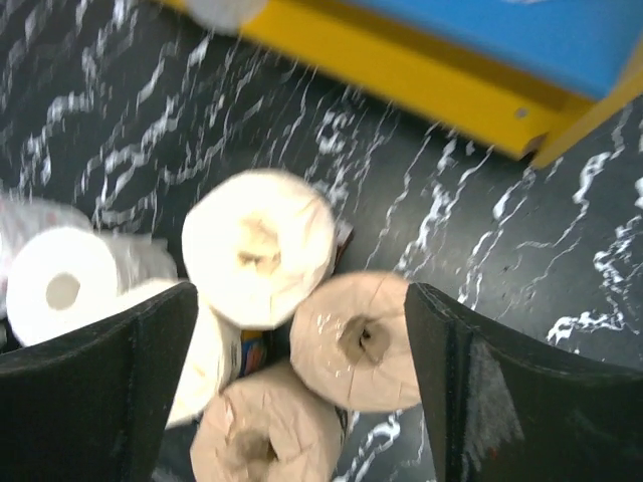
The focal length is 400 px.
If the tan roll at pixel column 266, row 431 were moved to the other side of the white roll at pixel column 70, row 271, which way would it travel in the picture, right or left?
Left
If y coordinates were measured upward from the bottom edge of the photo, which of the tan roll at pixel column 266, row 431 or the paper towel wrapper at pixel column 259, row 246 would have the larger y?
The paper towel wrapper
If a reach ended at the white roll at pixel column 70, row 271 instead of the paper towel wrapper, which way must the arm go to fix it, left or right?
Right
